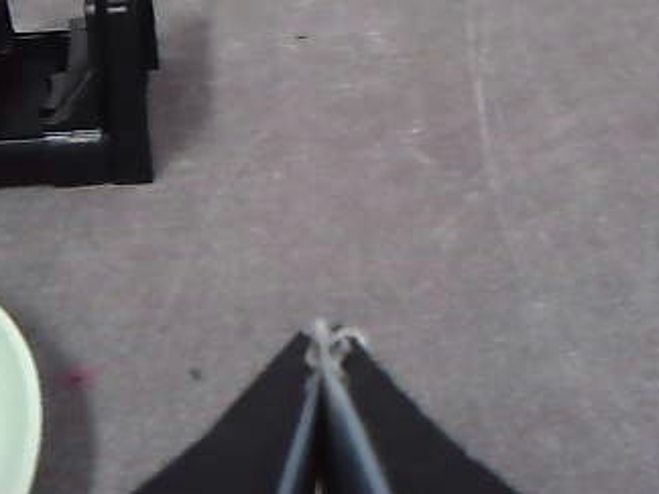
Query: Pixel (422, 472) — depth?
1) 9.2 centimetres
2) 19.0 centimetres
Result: 1
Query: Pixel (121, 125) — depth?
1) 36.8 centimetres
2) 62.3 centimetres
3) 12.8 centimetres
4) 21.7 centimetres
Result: 1
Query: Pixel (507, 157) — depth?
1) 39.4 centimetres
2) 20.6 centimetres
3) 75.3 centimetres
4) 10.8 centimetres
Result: 1
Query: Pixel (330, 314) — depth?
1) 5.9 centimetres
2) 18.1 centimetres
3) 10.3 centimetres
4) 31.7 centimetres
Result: 4
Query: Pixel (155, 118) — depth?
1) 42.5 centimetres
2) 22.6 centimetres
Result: 1
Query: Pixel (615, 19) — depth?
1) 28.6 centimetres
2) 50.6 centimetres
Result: 2
